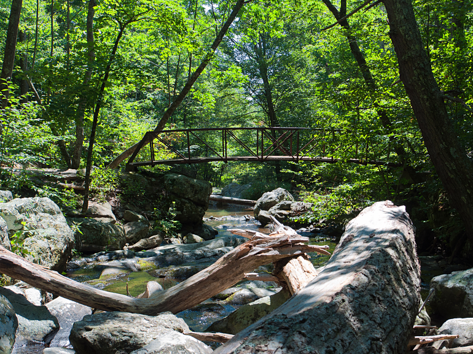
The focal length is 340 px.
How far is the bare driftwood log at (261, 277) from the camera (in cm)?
370.1
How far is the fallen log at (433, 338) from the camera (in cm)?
218.2
